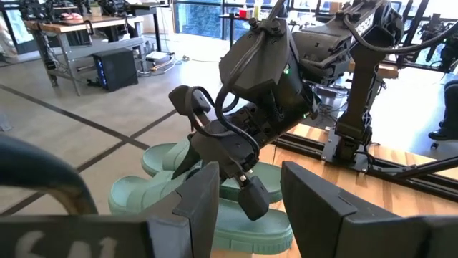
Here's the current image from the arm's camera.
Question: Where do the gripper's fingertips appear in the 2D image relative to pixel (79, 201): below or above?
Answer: above

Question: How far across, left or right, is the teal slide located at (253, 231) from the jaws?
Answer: right by 1.9cm

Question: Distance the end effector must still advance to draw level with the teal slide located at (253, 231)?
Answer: 14.0cm

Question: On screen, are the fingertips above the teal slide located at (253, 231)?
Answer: yes

